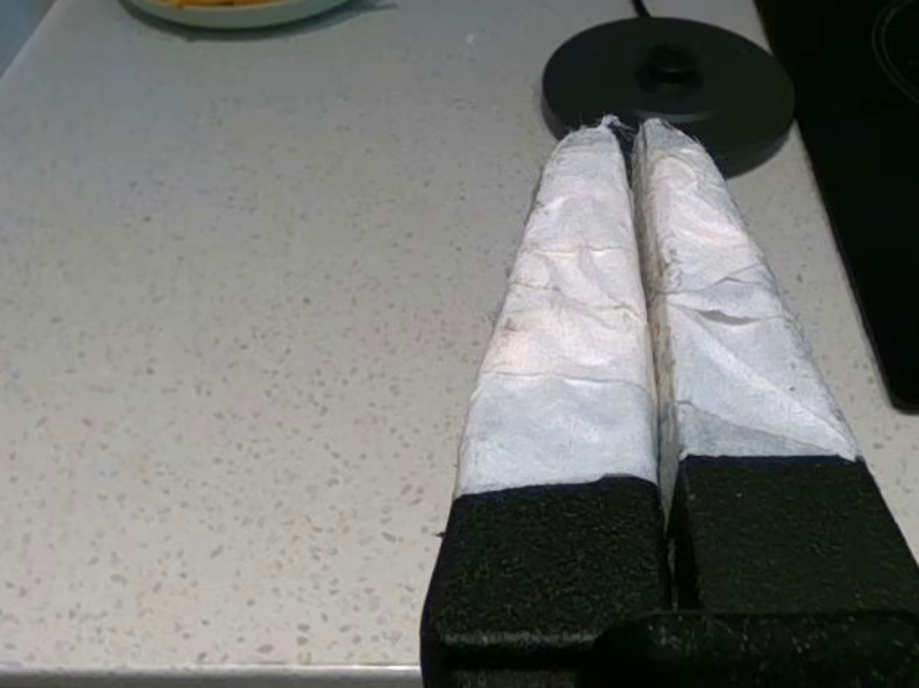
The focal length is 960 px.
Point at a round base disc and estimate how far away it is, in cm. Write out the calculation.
Position in the image: (680, 72)
Opposite edges: (550, 59), (791, 117)
Size in pixels = √((791 - 550)² + (117 - 59)²) = 248 px
Real size ≈ 14.1 cm
Distance from the camera = focal length · real size / size in pixels = 960 · 14.1 / 248 = 54.6 cm
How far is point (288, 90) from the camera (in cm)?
55.6
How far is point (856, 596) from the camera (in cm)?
7.1
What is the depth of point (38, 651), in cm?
31.9
